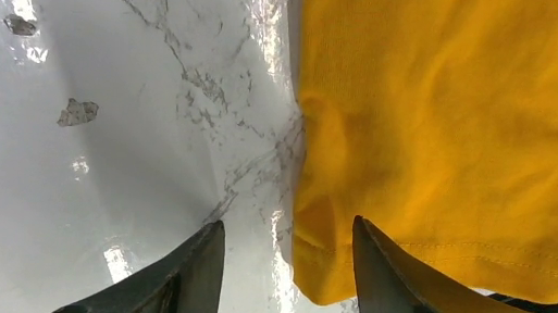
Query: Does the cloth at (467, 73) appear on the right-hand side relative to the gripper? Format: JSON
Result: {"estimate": true}
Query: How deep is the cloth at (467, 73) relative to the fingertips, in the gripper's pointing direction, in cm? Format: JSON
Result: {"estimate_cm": 3.0}
